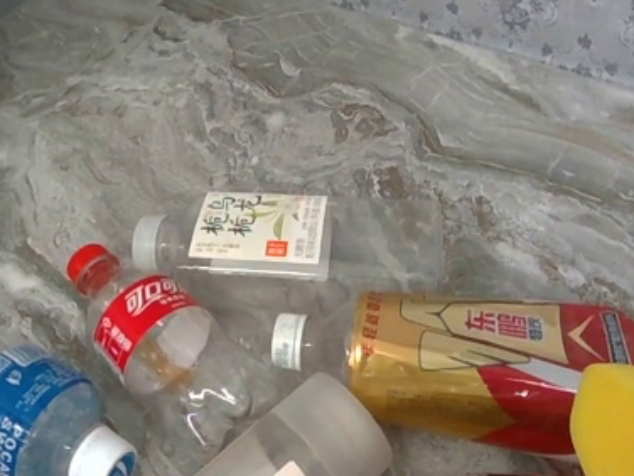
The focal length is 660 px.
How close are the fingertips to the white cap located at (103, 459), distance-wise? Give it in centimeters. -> 26.8
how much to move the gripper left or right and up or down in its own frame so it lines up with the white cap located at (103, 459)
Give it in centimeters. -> left: 7.0, down: 20.4
